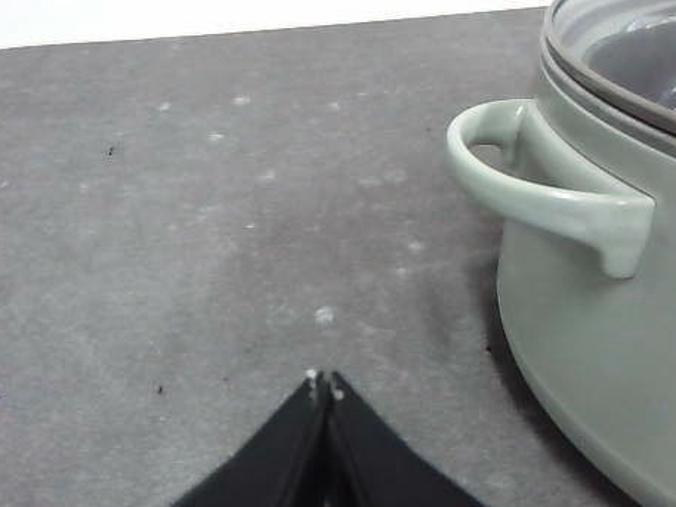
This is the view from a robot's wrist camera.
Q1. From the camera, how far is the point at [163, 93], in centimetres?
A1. The point at [163, 93] sits about 60.3cm away.

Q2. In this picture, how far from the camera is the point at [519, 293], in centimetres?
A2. The camera is 25.4cm from the point at [519, 293].

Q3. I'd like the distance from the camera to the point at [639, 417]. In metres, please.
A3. Close to 0.203m.

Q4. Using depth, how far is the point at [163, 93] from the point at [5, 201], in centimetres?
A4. It comes to 19.9cm.

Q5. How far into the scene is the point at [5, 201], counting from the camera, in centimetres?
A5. The depth is 45.1cm.

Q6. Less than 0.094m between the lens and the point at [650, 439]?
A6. No.

